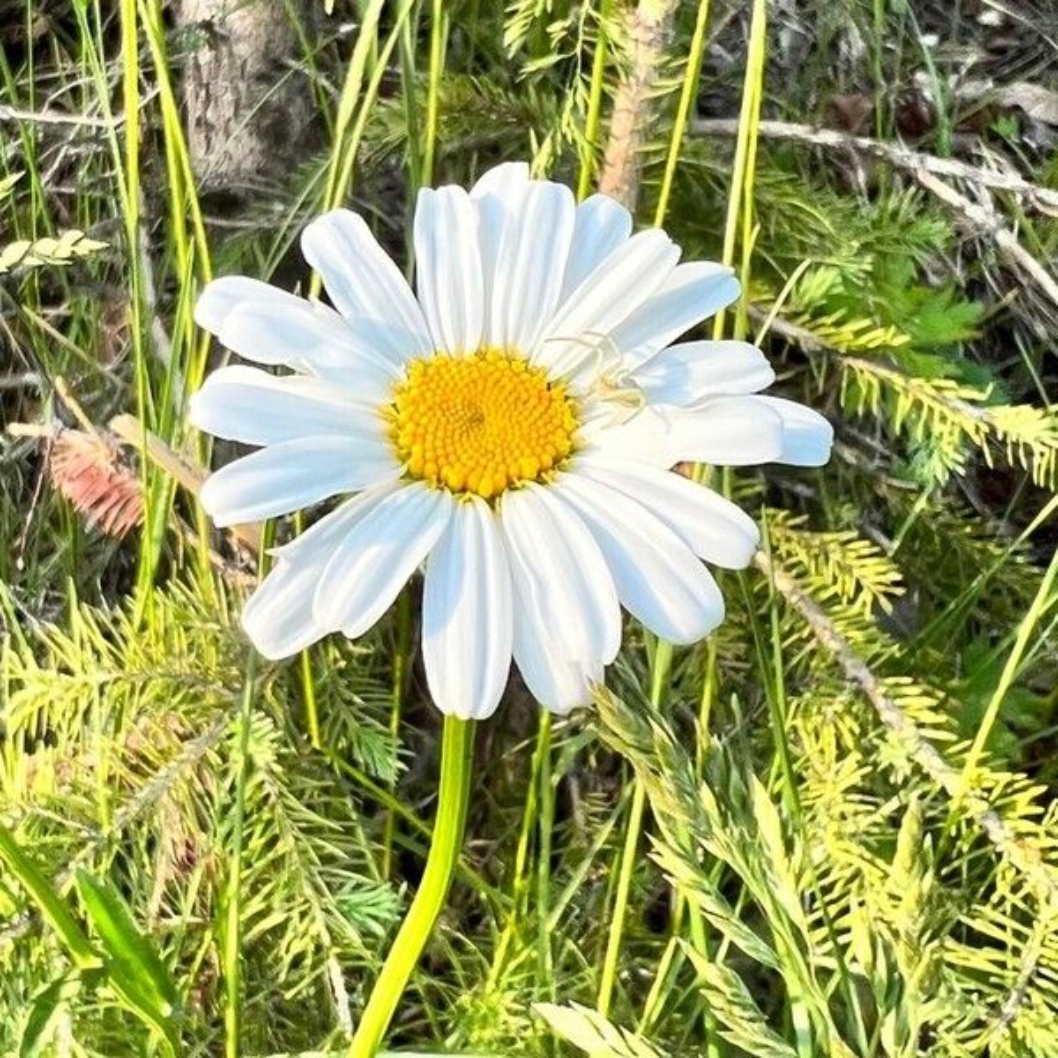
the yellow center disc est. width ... 0.6 inches
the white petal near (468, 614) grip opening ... 0.3 inches
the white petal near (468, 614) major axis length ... 0.7 inches
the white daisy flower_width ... 2.1 inches
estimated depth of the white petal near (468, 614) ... 6.3 inches
